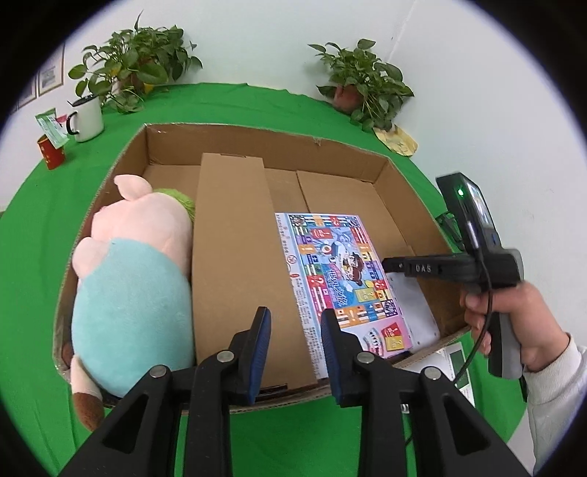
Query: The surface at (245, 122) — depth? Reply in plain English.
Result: The range from the camera to the surface at (245, 122) is 20.2 inches.
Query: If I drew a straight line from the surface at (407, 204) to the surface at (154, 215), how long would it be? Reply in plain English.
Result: distance from the surface at (407, 204) to the surface at (154, 215) is roughly 14.7 inches
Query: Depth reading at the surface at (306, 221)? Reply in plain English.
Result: The photo places the surface at (306, 221) at a depth of 10.2 inches.
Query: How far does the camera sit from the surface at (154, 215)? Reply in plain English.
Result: In this image, the depth of the surface at (154, 215) is roughly 5.7 inches.
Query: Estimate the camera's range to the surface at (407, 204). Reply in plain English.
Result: Relative to the camera, the surface at (407, 204) sits at a depth of 14.0 inches.
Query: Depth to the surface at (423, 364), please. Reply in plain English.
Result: The camera sees the surface at (423, 364) at a depth of 7.3 inches.
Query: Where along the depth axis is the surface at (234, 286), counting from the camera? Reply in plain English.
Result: From the lens, the surface at (234, 286) is about 6.2 inches away.
